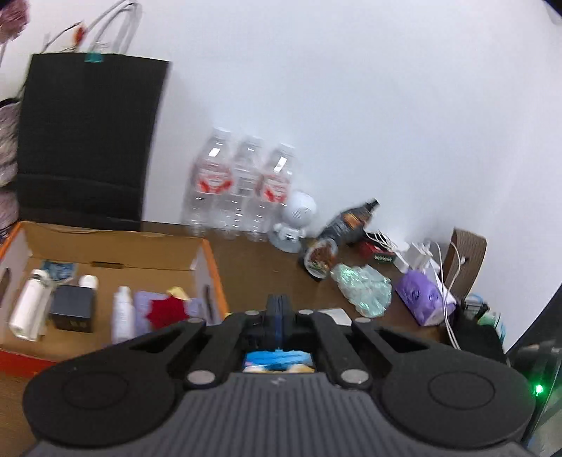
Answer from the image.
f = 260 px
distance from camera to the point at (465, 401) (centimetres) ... 3.9
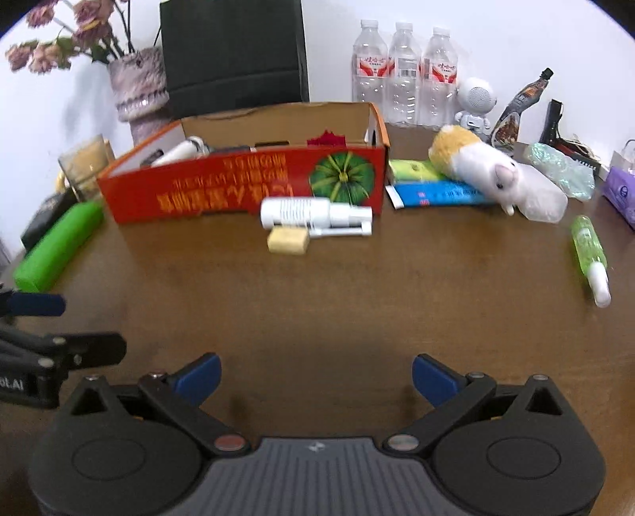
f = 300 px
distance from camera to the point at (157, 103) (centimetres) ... 43.9
